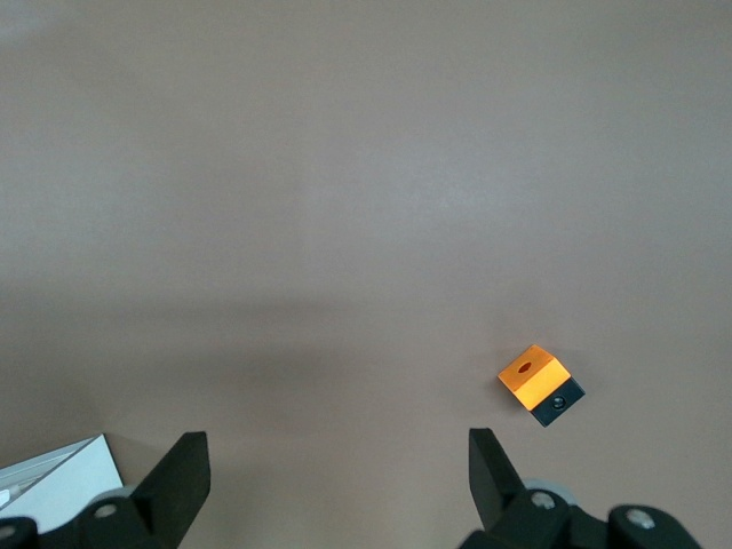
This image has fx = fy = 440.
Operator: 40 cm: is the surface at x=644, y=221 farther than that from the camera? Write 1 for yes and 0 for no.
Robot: 1
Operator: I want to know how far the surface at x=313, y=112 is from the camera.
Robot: 60.7 cm
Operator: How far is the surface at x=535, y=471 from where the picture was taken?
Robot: 66.1 cm
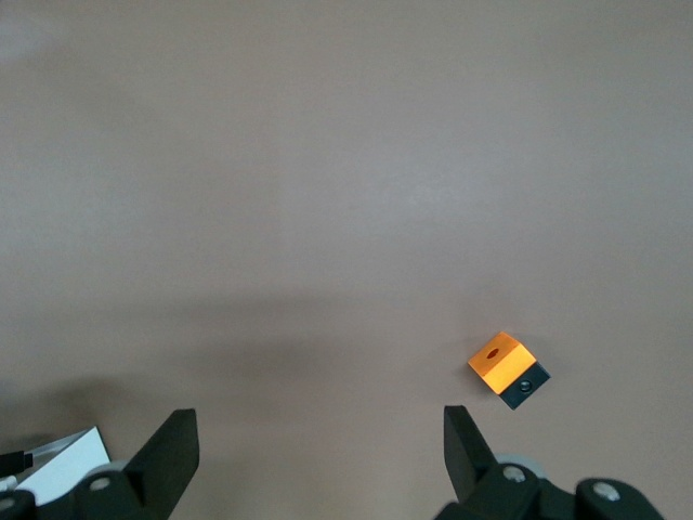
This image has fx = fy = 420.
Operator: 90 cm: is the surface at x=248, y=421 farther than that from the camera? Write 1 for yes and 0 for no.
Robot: 0
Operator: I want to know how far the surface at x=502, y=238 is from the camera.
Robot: 62.9 cm
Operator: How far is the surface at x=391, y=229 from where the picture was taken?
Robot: 62.9 cm
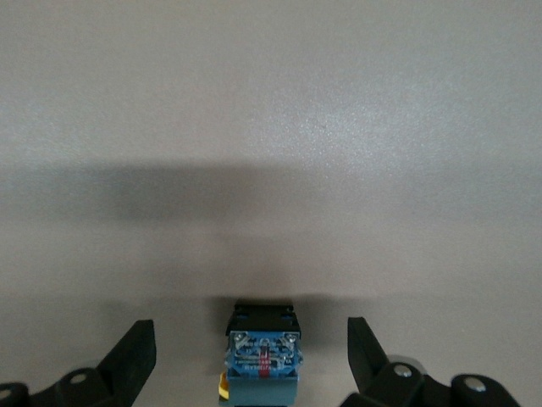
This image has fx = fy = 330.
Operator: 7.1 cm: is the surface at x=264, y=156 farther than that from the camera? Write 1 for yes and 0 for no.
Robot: 1
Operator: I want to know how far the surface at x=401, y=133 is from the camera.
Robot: 16.0 cm
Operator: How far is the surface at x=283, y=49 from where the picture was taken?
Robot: 15.5 cm
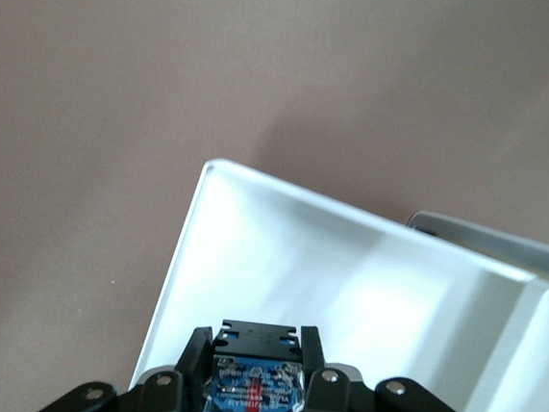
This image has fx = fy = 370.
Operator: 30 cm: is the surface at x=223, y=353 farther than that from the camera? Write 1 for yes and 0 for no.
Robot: 0
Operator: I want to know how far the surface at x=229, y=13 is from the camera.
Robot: 27.7 cm
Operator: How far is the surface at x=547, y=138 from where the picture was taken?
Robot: 31.8 cm
